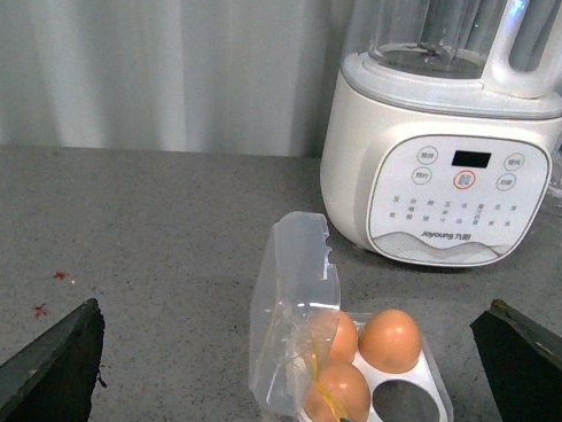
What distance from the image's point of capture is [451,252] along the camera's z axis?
0.447 m

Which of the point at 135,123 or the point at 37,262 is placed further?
the point at 135,123

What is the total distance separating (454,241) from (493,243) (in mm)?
38

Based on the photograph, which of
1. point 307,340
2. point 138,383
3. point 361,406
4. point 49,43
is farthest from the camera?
point 49,43

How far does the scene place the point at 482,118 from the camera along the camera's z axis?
0.390 meters

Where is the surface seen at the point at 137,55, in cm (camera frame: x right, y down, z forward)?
(-19.7, -21.2, 61.5)

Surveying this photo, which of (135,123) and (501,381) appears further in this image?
(135,123)

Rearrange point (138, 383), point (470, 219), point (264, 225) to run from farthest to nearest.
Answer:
point (264, 225) → point (470, 219) → point (138, 383)

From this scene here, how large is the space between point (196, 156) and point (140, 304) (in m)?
0.329

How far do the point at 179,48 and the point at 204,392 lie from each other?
43.7cm

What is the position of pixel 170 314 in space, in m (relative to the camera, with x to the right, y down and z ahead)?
(-0.096, 0.090, 0.389)

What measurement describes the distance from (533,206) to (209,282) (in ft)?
0.997

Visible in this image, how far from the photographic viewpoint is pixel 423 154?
396 millimetres

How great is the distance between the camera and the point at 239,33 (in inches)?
24.01

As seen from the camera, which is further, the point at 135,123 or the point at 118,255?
the point at 135,123

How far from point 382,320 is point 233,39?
43.9 cm

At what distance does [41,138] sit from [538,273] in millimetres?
682

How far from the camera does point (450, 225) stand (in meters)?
0.431

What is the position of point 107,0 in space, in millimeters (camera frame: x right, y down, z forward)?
(-226, -273, 581)

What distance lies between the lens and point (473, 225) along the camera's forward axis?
1.416 ft

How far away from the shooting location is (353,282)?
0.454 metres

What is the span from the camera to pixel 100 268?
433 millimetres

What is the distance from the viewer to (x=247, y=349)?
0.365m
